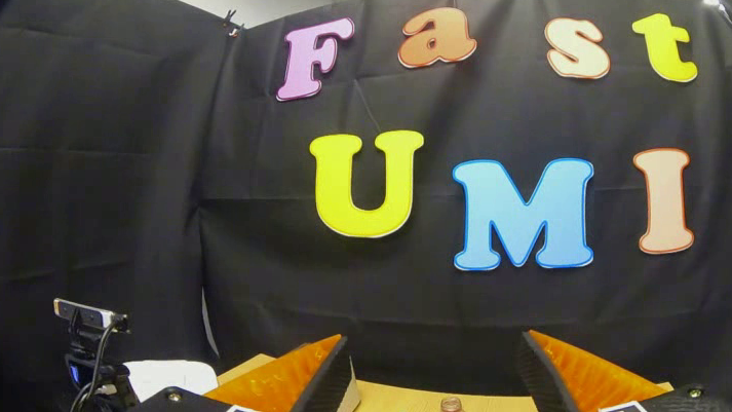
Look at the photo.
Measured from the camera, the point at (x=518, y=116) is 72.9 cm away.
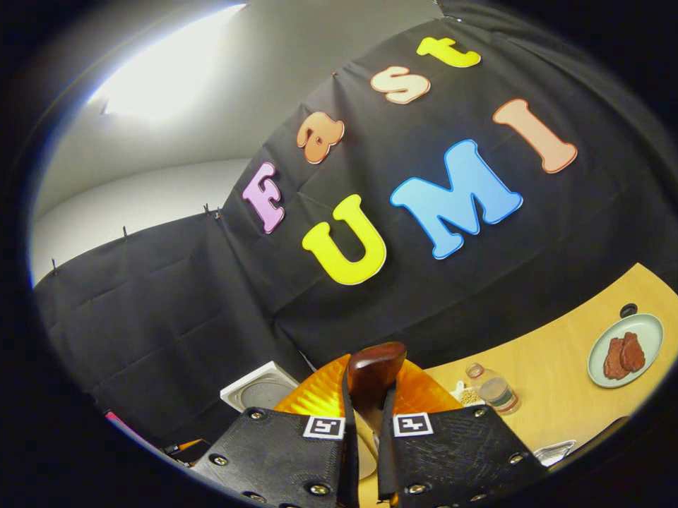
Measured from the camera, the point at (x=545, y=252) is 44.6 cm away.
